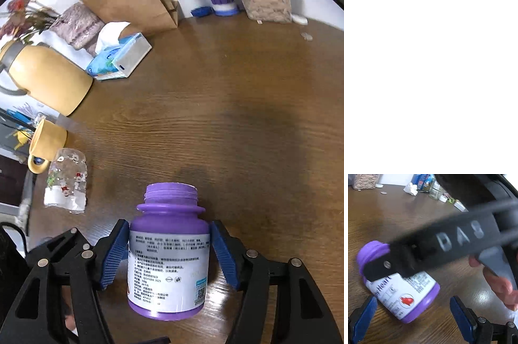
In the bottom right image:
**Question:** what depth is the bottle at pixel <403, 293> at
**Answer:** Around 10.2 cm

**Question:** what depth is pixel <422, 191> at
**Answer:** Around 55.7 cm

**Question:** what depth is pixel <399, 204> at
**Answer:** Around 33.5 cm

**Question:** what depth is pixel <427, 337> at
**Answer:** Around 12.9 cm

